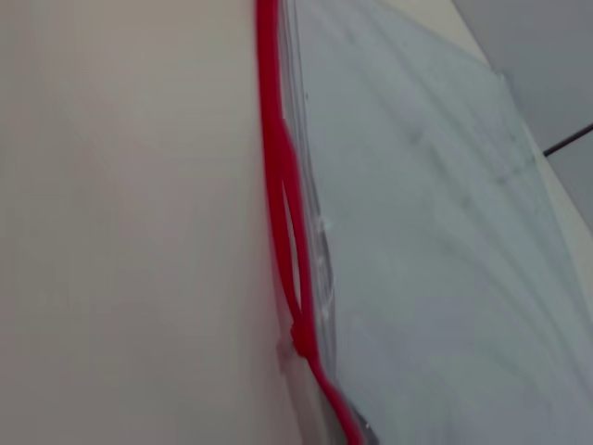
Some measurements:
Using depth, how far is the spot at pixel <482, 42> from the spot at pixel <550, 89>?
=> Close to 0.066 m.
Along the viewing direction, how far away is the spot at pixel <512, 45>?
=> The camera is 0.426 m from the spot at pixel <512, 45>.
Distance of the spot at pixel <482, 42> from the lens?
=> About 0.442 m.
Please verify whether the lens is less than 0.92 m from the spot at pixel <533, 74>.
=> Yes
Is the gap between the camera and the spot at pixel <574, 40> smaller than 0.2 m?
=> No
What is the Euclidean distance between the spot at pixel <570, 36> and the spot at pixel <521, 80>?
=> The distance is about 0.045 m.
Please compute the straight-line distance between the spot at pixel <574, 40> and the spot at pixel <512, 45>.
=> Approximately 0.044 m.
